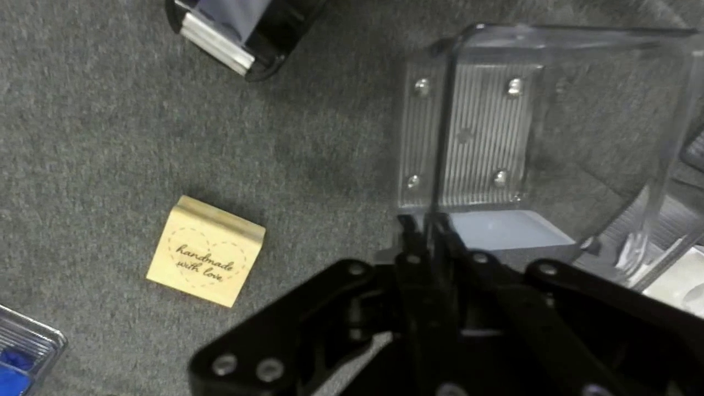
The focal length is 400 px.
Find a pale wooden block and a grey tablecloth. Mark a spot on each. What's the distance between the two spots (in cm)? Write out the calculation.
Pale wooden block: at (203, 256), depth: about 24.0 cm
Grey tablecloth: at (307, 137), depth: about 23.1 cm
Gap in the image plane: about 9.4 cm
Depth gap = 24.0 - 23.1 = 0.9 cm
Total distance = sqrt(gap in the image plane^2 + depth gap^2) = sqrt(9.4^2 + 0.9^2) = 9.4 cm
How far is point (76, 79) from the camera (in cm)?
21.1
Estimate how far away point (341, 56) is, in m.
0.212
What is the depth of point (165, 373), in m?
0.304
